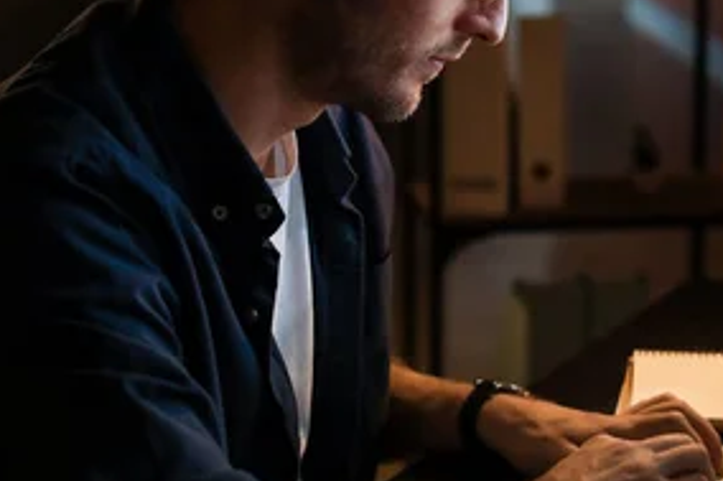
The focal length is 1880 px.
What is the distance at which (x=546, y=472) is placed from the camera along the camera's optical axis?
1427mm

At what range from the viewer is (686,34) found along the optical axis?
6.81 m

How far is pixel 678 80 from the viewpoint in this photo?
6.50 m

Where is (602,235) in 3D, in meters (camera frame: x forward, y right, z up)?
(4.82, 0.62, 0.01)

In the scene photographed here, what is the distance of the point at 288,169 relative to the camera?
1.57 m

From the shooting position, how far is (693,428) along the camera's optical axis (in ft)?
4.61

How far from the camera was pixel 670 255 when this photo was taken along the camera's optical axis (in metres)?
4.59

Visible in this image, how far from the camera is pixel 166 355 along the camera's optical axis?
1196 mm

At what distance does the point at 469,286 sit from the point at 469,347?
477mm

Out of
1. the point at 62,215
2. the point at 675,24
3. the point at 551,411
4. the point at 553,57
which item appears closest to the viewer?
the point at 62,215

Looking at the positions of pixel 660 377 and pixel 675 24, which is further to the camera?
pixel 675 24

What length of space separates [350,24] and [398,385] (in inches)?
15.6

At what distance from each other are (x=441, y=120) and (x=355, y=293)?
5.05ft

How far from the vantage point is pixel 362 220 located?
1.61 meters

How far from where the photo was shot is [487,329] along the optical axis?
13.6ft

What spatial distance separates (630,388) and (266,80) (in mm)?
425

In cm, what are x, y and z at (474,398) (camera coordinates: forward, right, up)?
(156, 9, -13)

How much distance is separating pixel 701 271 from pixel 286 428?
6.70 ft

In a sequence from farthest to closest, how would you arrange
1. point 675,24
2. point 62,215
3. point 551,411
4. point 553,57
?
point 675,24, point 553,57, point 551,411, point 62,215

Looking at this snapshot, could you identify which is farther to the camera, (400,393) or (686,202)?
(686,202)

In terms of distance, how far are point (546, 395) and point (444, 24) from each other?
37 centimetres

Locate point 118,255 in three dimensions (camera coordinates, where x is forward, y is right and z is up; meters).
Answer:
(1.23, -0.16, -0.01)

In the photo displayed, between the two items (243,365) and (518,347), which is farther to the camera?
(518,347)
